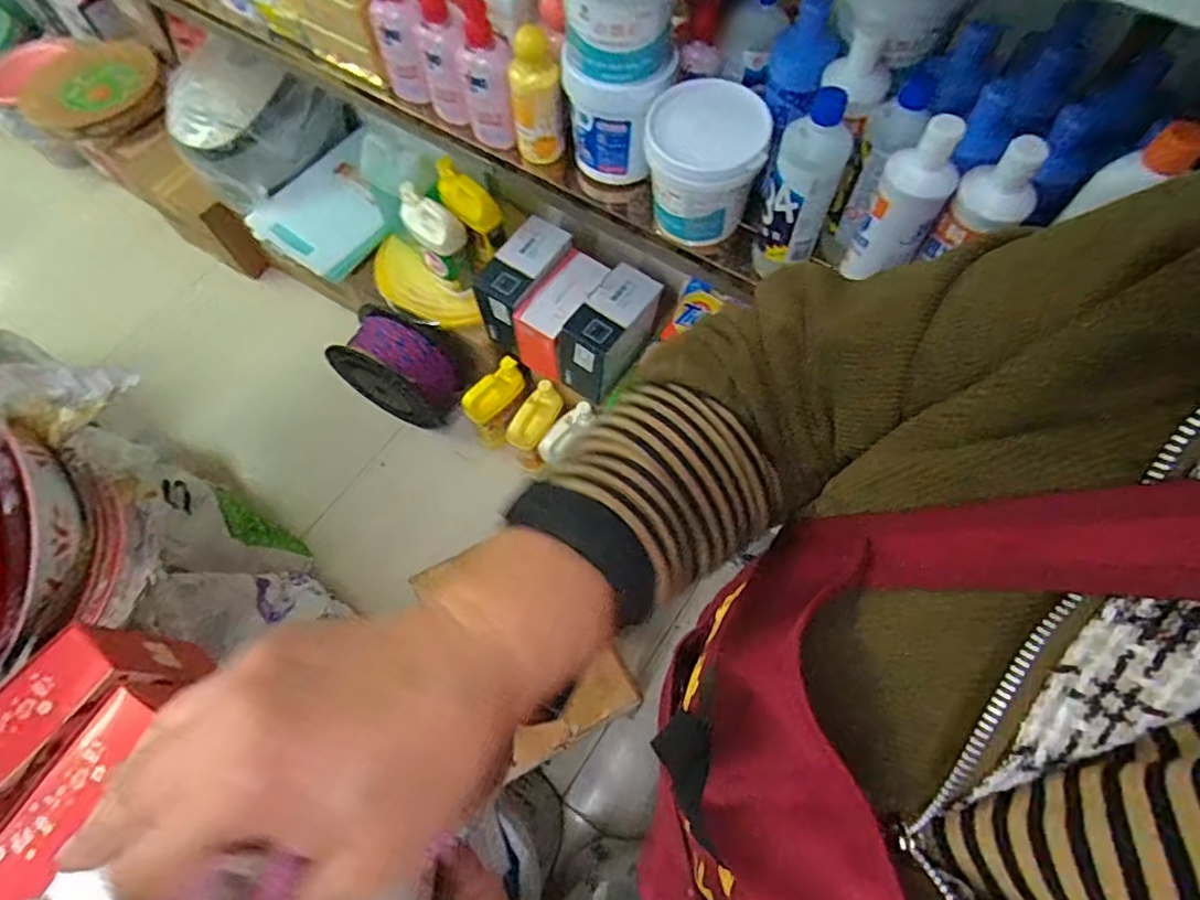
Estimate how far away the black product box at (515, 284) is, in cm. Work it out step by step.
Edges: (559, 226), (496, 347)
Real size ≈ 27.3 cm
Size in pixels = √((559 - 496)² + (347 - 226)²) = 136 px
Focal length ≈ 640 px
Depth = focal length × real size / size in pixels = 640 × 27.3 / 136 = 128.5 cm
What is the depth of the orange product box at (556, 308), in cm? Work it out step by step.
Edges: (584, 253), (530, 370)
Real size ≈ 25.4 cm
Size in pixels = √((584 - 530)² + (370 - 253)²) = 129 px
Depth = focal length × real size / size in pixels = 640 × 25.4 / 129 = 126.0 cm
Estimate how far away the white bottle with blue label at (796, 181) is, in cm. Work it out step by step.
Edges: (836, 86), (762, 277)
Real size ≈ 20.7 cm
Size in pixels = √((836 - 762)² + (277 - 86)²) = 205 px
Depth = focal length × real size / size in pixels = 640 × 20.7 / 205 = 64.6 cm
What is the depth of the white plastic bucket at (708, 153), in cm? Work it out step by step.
Edges: (707, 77), (707, 248)
Real size ≈ 18.8 cm
Size in pixels = 248 - 77 = 171 px
Depth = focal length × real size / size in pixels = 640 × 18.8 / 171 = 70.4 cm
